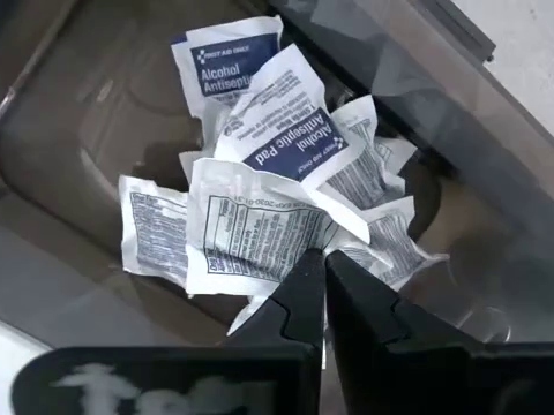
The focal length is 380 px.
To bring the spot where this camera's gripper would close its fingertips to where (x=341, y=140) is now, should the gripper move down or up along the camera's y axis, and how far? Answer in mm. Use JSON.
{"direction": "up", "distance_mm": 43}

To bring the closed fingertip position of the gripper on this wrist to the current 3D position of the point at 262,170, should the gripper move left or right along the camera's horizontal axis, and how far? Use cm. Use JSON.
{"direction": "left", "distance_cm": 2.1}

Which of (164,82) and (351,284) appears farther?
(164,82)

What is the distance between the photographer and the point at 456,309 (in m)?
0.181

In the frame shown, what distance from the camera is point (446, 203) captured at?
0.571 feet

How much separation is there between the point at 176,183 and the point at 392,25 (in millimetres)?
107

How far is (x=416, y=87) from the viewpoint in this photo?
0.480 feet

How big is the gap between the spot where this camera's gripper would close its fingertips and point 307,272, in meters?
0.023

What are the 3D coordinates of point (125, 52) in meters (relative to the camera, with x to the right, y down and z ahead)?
(-0.061, -0.062, 0.154)

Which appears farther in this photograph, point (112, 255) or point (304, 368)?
point (112, 255)

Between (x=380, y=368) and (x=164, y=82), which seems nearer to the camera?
(x=380, y=368)

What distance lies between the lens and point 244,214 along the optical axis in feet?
0.431

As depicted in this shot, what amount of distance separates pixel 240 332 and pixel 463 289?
154 millimetres

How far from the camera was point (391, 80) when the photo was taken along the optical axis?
149mm

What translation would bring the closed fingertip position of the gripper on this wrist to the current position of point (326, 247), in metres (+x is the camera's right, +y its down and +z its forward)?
(0.001, -0.005, 0.023)

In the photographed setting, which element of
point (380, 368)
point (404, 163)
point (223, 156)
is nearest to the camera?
point (380, 368)

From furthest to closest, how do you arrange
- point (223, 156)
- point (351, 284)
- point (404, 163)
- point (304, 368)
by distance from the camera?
point (404, 163)
point (223, 156)
point (351, 284)
point (304, 368)

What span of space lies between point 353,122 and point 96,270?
0.127 metres

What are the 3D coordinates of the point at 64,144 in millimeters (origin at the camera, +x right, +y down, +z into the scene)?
(-89, -26, 161)

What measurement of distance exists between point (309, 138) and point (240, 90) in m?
0.035

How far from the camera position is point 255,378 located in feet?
0.114

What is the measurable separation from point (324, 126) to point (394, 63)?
0.130 ft

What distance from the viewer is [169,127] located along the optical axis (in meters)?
0.161

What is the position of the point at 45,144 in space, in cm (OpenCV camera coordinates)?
(-9.6, -2.6, 16.1)

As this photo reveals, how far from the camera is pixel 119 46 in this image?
6.03 inches

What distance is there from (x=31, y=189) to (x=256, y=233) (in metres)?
0.104

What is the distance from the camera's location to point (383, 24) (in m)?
0.134
